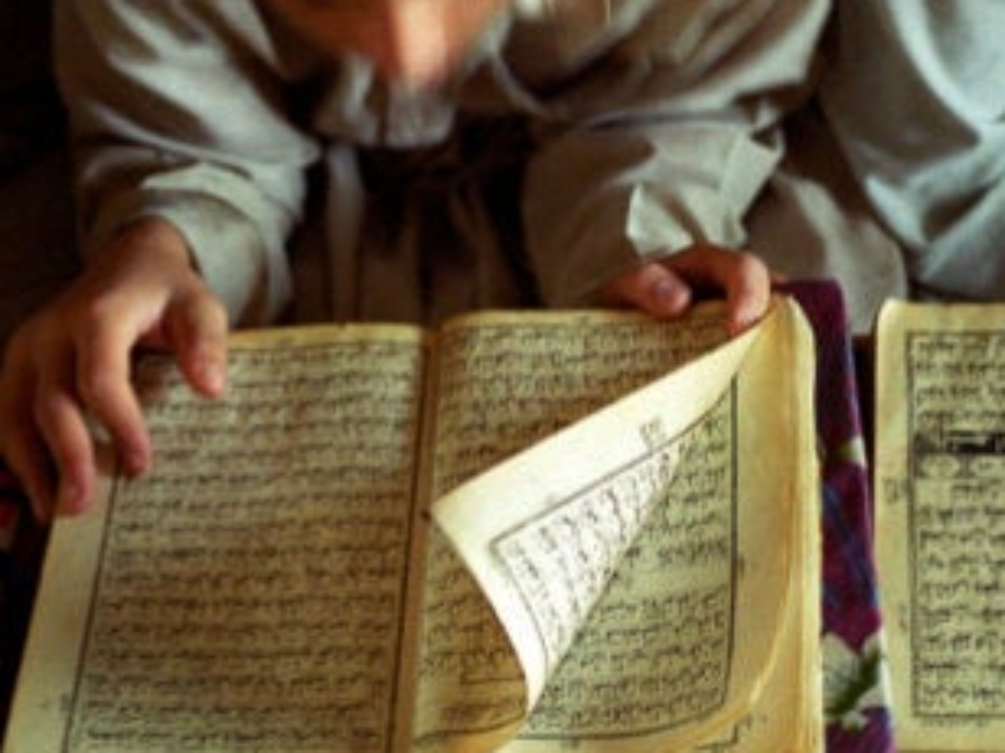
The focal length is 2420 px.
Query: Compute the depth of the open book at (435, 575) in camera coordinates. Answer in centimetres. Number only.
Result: 100.0
